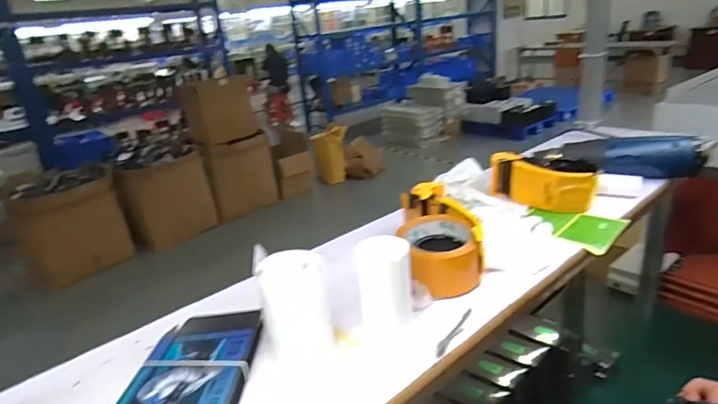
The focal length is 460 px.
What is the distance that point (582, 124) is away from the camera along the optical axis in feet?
3.68

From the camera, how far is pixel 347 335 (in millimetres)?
493

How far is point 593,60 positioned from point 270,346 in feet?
3.19

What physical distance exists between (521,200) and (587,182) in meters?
0.10

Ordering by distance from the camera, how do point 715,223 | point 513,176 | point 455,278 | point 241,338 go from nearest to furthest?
point 241,338 < point 455,278 < point 513,176 < point 715,223

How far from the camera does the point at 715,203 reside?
1.23m

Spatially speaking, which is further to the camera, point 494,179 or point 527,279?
point 494,179

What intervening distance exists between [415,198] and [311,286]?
0.24m

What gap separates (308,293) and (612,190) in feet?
1.80

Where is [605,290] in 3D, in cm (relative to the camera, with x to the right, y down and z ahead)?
(71.1, 25.5, 133.8)

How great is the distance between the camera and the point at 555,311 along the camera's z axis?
1.27 metres

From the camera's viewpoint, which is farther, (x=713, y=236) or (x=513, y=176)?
(x=713, y=236)

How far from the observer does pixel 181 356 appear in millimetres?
475

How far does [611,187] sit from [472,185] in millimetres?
223

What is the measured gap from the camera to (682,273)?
4.230 ft

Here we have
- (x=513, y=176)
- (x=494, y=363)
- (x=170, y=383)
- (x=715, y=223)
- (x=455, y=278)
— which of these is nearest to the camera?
(x=170, y=383)

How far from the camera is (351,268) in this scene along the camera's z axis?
485 mm

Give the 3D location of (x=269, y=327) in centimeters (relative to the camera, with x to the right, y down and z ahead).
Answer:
(-9.0, 12.6, 46.5)

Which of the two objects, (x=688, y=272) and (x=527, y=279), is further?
(x=688, y=272)

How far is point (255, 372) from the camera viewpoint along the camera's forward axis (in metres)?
0.47

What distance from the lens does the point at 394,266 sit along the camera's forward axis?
45.8cm

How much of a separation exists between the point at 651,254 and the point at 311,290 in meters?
1.03

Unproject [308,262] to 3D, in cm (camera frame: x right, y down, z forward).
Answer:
(-5.0, 6.1, 46.6)
